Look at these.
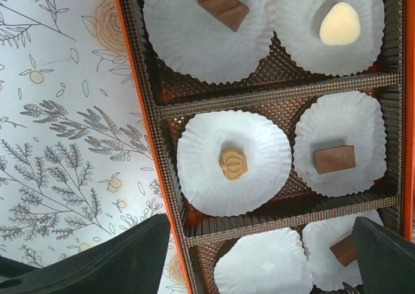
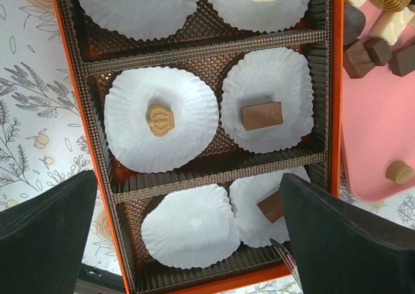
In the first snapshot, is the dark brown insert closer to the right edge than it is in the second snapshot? Yes
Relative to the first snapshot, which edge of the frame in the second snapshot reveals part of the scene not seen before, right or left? Right
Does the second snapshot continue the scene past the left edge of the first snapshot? No
